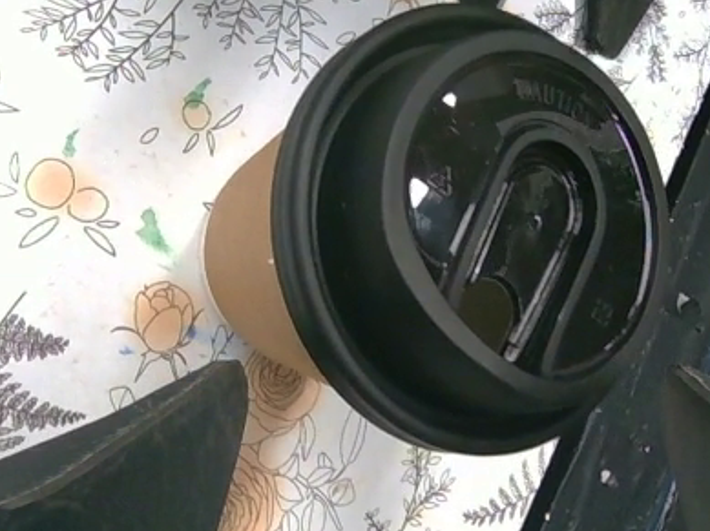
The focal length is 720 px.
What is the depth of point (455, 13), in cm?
13.8
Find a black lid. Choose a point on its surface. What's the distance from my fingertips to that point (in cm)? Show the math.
Where the fingertips would meet: at (453, 381), depth ~ 14.9 cm
Black lid: at (468, 197), depth ~ 12.5 cm
Ahead = object depth - fingertip depth = 12.5 - 14.9 = -2.4 cm
Right of the fingertips ~ 0.3 cm
Down from the fingertips ~ -3.5 cm
Distance = sqrt(ahead**2 + right**2 + down**2) = sqrt((-2.4)**2 + 0.3**2 + (-3.5)**2) = 4.3 cm
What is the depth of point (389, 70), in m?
0.127
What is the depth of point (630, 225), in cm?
14.7
